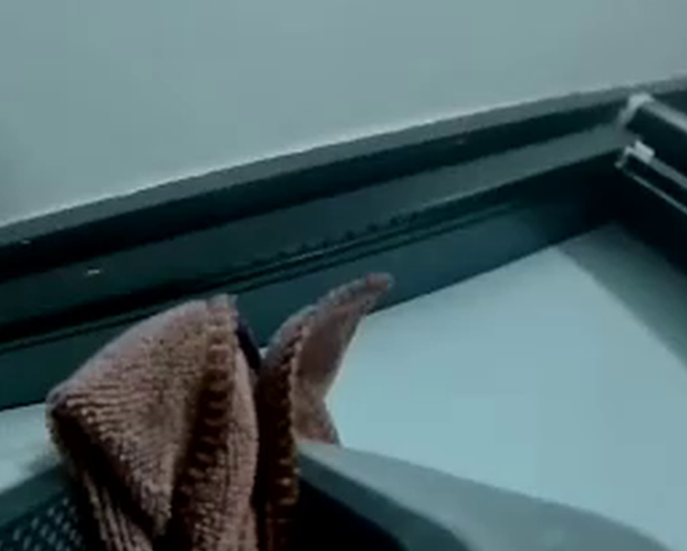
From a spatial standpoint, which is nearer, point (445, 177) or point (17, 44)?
point (17, 44)

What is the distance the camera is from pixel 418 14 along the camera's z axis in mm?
279

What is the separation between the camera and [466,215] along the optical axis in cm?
27.4

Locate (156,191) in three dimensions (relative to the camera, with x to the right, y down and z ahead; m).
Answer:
(-0.124, -0.057, 0.247)

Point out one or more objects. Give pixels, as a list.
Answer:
- glass (597, 346)

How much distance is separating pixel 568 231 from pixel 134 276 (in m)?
0.36

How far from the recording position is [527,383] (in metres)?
0.27

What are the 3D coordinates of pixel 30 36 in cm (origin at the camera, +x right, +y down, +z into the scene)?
(-17.3, -14.1, 16.1)

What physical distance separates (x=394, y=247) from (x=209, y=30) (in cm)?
18.1

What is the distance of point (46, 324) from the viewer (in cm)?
17.4

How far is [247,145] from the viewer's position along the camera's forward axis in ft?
0.90

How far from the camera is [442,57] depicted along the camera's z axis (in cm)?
31.2

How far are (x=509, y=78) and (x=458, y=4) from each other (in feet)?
0.31

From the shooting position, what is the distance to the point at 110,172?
0.24 metres

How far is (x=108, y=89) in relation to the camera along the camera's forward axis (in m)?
0.20

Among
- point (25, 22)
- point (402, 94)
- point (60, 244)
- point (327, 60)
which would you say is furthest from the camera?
point (402, 94)

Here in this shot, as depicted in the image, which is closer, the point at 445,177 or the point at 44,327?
the point at 44,327

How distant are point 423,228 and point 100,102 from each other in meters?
0.22
